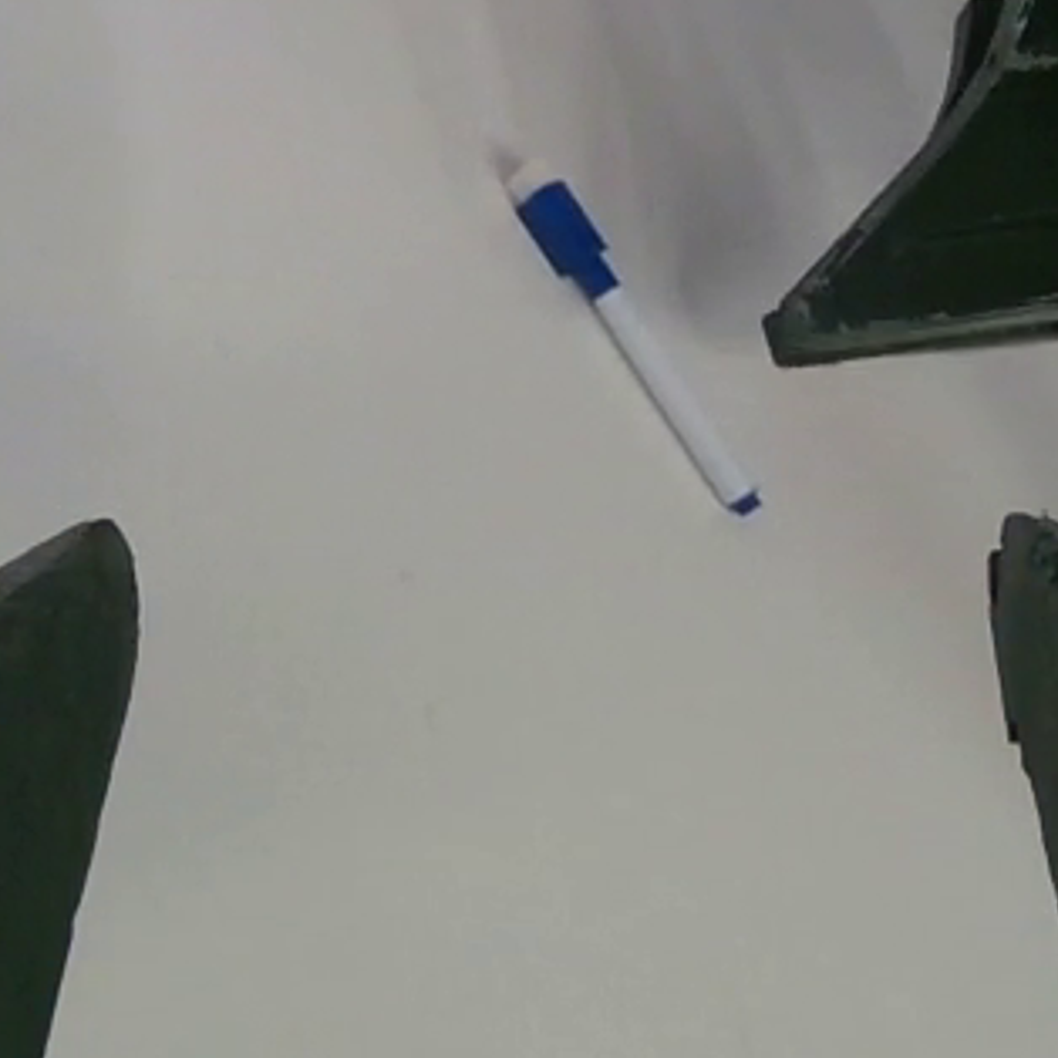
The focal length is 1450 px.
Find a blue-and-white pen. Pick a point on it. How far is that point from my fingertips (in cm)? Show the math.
Where the fingertips would meet: at (564, 554), depth: about 14.9 cm
Blue-and-white pen: at (567, 240), depth: about 39.5 cm
Ahead = object depth - fingertip depth = 39.5 - 14.9 = 24.6 cm
Right of the fingertips: about -0.2 cm
Down from the fingertips: about -5.6 cm
Distance = sqrt(ahead^2 + right^2 + down^2) = sqrt(24.6^2 + (-0.2)^2 + (-5.6)^2) = 25.2 cm
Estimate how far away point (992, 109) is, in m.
0.346
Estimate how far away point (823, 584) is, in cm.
40.4
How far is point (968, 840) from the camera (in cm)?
39.1
